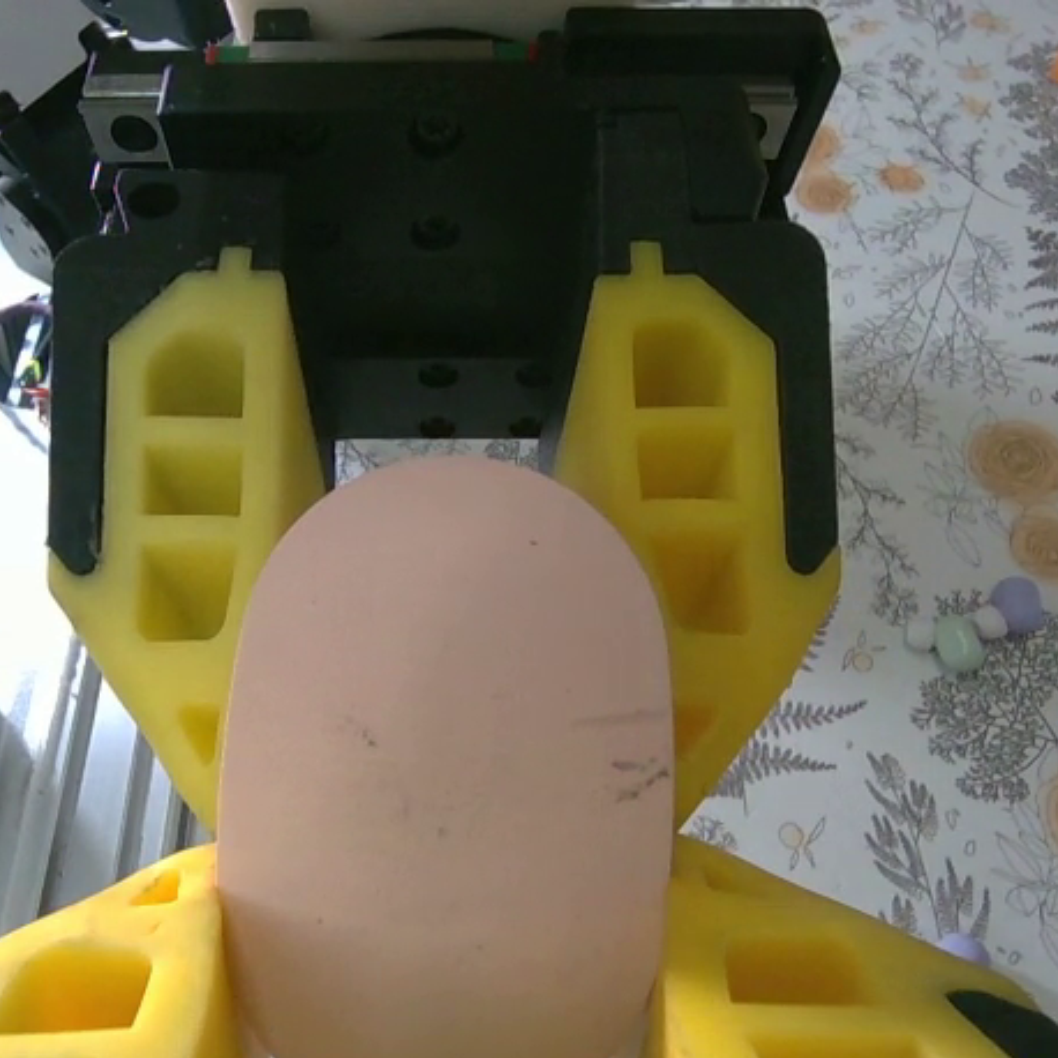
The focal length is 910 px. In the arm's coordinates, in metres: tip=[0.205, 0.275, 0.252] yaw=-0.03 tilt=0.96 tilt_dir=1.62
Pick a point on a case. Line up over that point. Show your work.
Case: at (453, 763)
Spot straight below the gripper: (436, 897)
Error right in the picture: about 0.004 m
Error up in the picture: about 0.007 m
Picture right, in the arm's axes = (cos(yaw), sin(yaw)) = (cos(-0.03), sin(-0.03)) = (1.000, -0.030)
Picture up, in the arm's axes = (-sin(yaw), cos(yaw)) = (0.030, 1.000)
Move = error right * picture right + error up * picture up = 0.004 * (1.000, -0.030) + 0.007 * (0.030, 1.000) = (0.004, 0.007) m
Target = tip + move = (0.205, 0.275) + (0.004, 0.007) = (0.209, 0.282) m
Length of the move = sqrt(0.004^2 + 0.007^2) = 0.008 m
Lined up already (within 0.02 m)? 0.008 < 0.02, so yes
